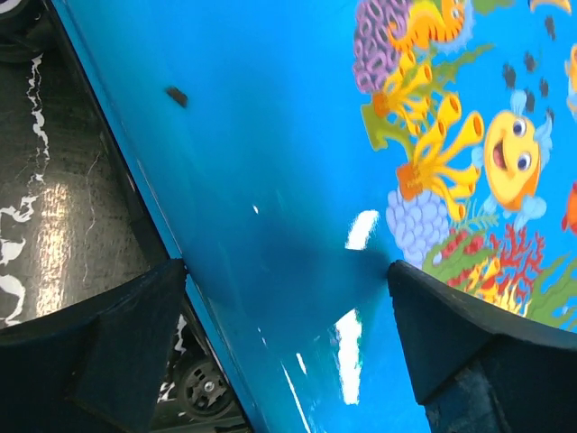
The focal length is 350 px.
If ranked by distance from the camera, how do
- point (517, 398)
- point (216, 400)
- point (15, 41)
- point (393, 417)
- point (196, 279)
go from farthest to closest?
1. point (216, 400)
2. point (15, 41)
3. point (393, 417)
4. point (196, 279)
5. point (517, 398)

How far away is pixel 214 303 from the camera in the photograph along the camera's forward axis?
5.41 inches

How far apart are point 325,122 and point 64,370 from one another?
4.47 inches

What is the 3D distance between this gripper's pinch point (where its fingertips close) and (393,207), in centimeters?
5.4

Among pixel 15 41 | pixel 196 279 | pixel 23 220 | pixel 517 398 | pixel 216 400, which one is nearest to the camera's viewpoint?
pixel 517 398

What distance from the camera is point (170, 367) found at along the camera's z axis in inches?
13.22

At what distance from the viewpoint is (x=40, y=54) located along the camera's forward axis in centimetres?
25.9

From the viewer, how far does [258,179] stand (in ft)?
0.433

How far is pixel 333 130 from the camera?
0.458 ft

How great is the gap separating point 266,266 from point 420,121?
0.096m

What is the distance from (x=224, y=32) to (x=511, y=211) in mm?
169

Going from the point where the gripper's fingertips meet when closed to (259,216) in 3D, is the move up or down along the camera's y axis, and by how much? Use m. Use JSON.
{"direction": "up", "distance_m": 0.021}

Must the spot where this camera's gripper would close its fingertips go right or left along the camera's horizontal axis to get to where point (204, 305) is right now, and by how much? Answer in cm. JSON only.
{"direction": "left", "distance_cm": 3.2}

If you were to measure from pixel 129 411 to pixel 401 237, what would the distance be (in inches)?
4.76

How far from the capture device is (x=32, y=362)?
2.37 inches

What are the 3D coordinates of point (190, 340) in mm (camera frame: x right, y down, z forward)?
(-96, 117, 341)

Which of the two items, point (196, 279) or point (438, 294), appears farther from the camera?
point (196, 279)

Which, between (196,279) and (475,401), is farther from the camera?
(196,279)

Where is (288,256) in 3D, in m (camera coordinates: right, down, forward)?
(-0.001, 0.015, 0.139)

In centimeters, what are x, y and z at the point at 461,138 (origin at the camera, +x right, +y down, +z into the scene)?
(8.4, -4.0, 17.0)

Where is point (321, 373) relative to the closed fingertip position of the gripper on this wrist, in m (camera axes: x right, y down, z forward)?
(0.015, 0.047, 0.002)

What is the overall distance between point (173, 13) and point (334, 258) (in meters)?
0.106

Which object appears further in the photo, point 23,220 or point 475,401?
point 23,220

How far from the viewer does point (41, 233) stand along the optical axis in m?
0.276

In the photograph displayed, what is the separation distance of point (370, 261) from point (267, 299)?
0.047m

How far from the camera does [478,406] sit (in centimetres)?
7.6

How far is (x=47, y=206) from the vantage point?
27.5cm
